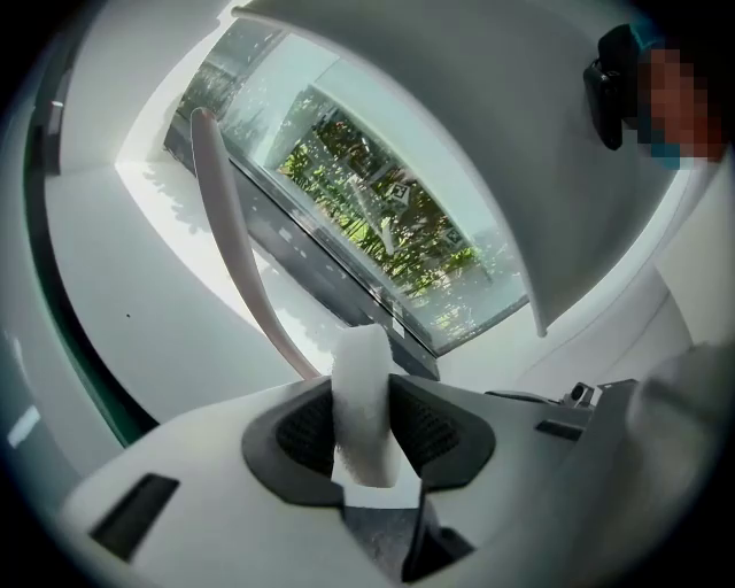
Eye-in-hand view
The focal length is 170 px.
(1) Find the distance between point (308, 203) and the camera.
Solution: Maybe 16.2 in.
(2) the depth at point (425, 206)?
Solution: That's 15.3 in.
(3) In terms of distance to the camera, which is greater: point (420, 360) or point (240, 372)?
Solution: Point (420, 360) is further away.
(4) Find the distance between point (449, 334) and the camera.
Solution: It's about 19.3 in away.
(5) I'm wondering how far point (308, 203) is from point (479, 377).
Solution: About 24.0 in apart.
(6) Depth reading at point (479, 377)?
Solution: Its depth is about 13.7 in.
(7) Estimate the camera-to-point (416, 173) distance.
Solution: Close to 14.2 in.
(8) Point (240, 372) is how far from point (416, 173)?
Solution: Approximately 19.6 in.
